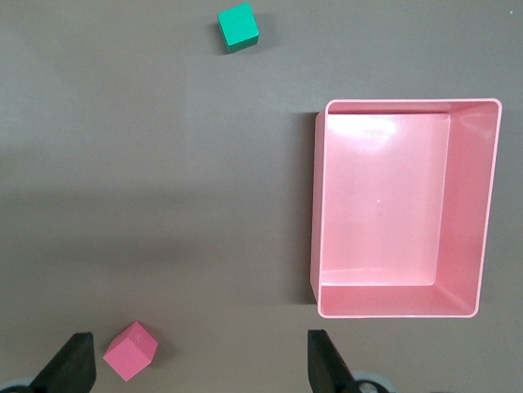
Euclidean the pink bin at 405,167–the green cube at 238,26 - 356 mm.
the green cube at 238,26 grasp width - 51 mm.
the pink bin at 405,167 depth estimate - 609 mm.
